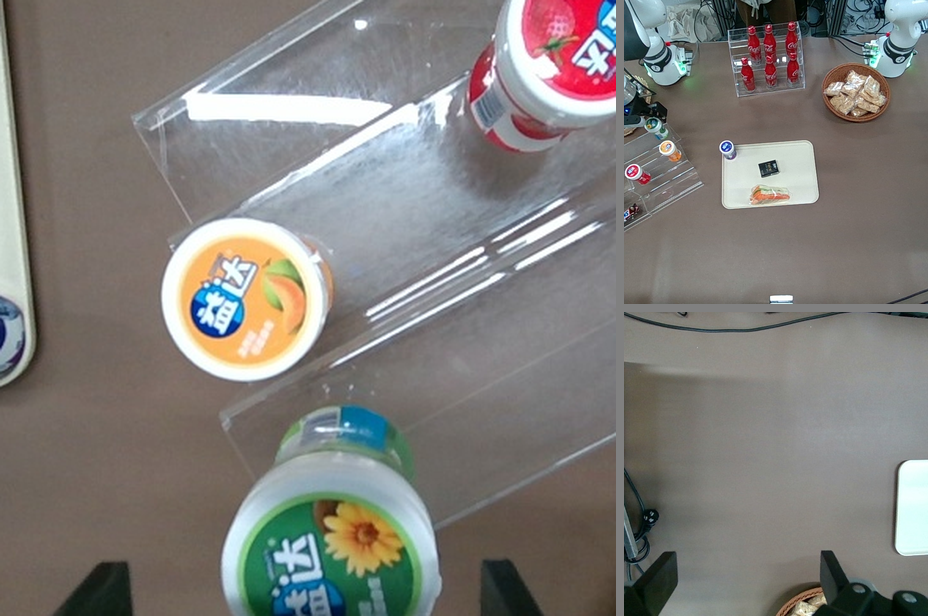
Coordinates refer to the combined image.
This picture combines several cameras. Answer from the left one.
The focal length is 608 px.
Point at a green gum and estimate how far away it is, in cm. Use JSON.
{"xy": [328, 566], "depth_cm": 14.6}
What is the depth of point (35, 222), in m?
0.371
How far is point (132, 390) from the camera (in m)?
0.383
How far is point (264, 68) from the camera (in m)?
0.352
